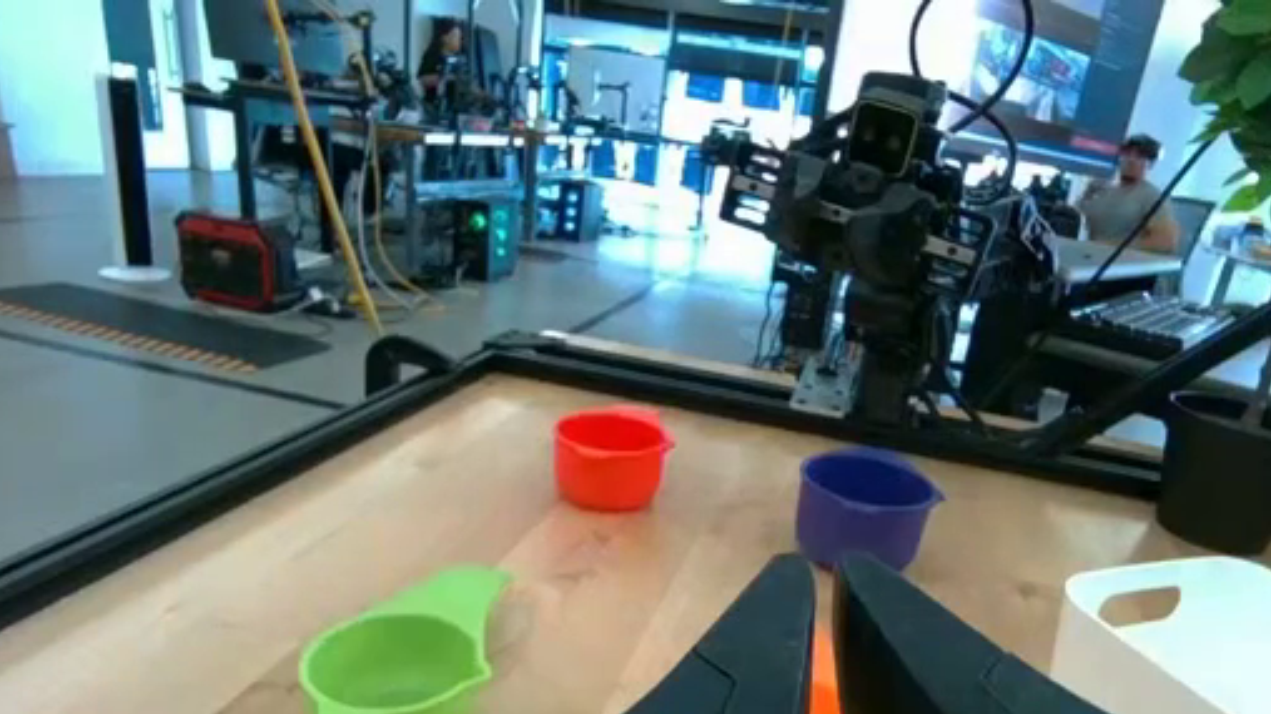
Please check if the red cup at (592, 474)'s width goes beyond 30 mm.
Yes.
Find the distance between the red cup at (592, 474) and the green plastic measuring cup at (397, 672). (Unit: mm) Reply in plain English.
The green plastic measuring cup at (397, 672) lies at a distance from the red cup at (592, 474) of about 197 mm.
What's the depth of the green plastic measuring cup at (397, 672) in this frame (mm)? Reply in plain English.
Measured from the camera, the green plastic measuring cup at (397, 672) is 336 mm away.
